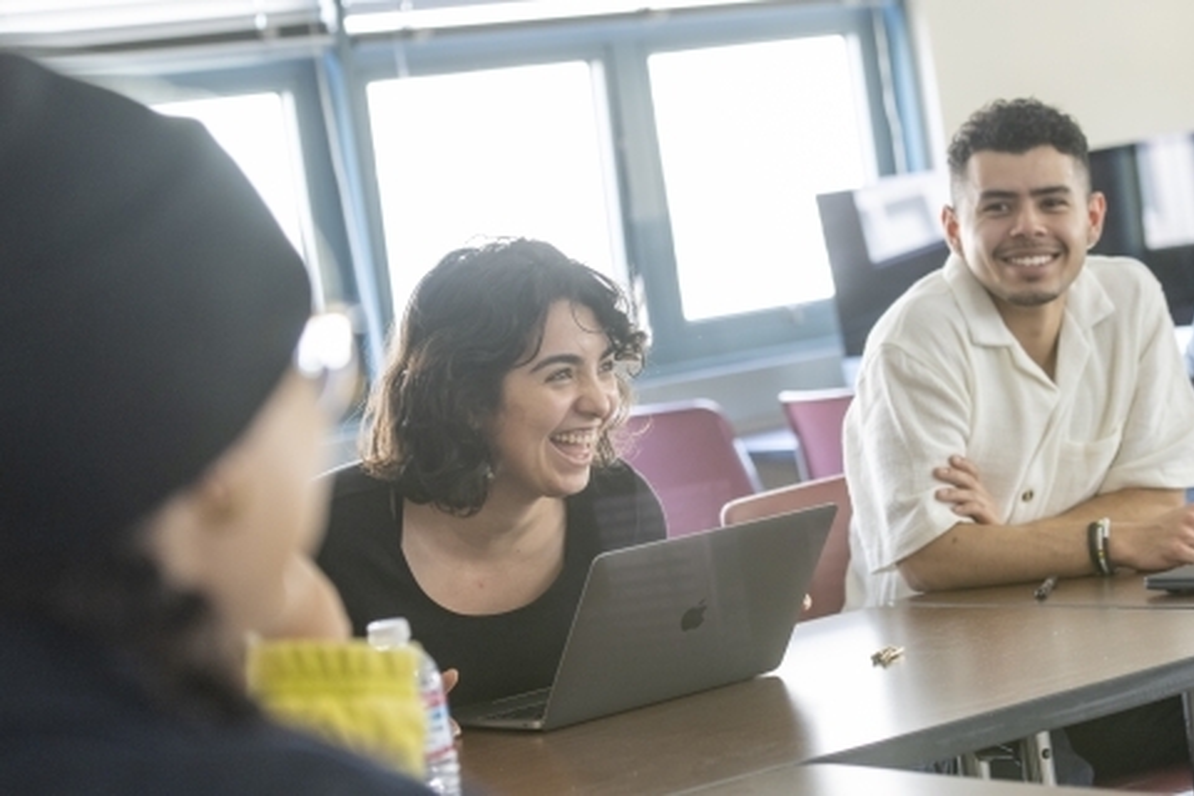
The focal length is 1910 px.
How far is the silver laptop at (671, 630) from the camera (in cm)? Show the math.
Endpoints: (460, 723), (836, 508)
Actual size ≈ 43.7 cm
Size in the image = √((836 - 460)² + (723 - 508)²) = 433 px
Depth = focal length × actual size / size in the image = 1910 × 43.7 / 433 = 192.8 cm
